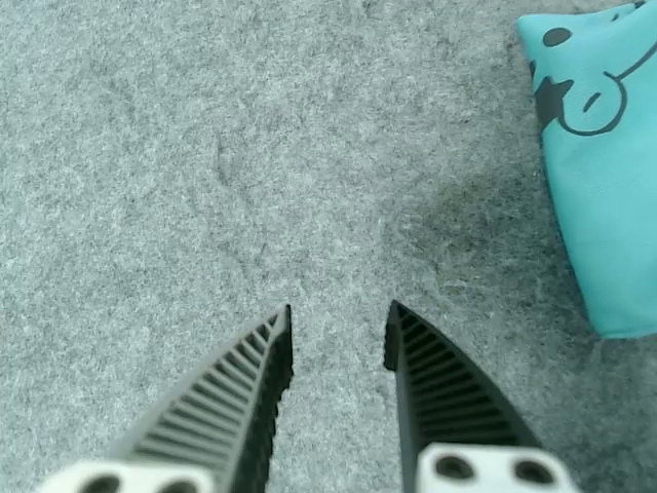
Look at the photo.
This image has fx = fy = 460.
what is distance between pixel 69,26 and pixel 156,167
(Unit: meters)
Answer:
0.124
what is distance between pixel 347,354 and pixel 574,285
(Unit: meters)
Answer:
0.103
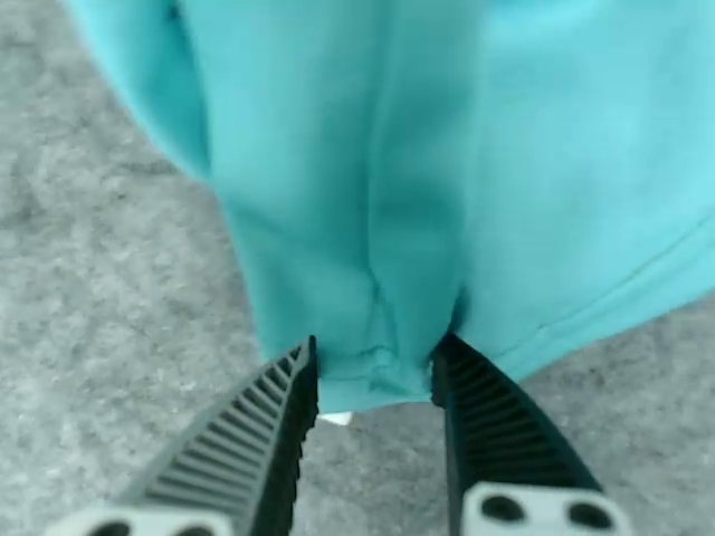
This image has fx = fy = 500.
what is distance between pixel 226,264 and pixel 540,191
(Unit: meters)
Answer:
0.078
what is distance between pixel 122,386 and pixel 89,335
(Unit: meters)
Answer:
0.016
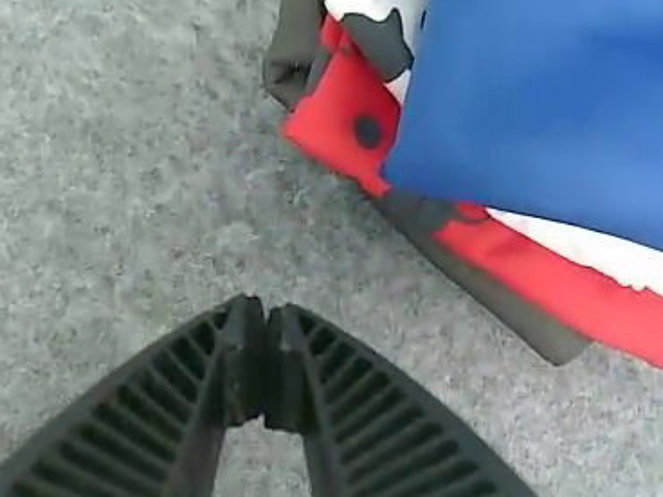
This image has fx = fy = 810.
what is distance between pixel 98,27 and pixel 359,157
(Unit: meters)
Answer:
0.081
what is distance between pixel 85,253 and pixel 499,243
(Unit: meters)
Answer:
0.112
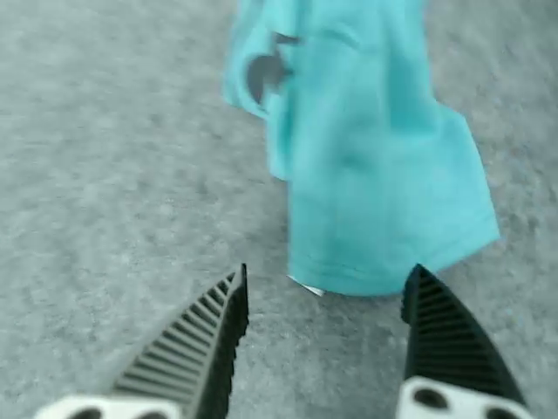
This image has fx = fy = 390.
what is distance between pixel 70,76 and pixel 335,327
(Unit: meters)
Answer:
0.261
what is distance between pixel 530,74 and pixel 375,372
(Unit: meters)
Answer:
0.198
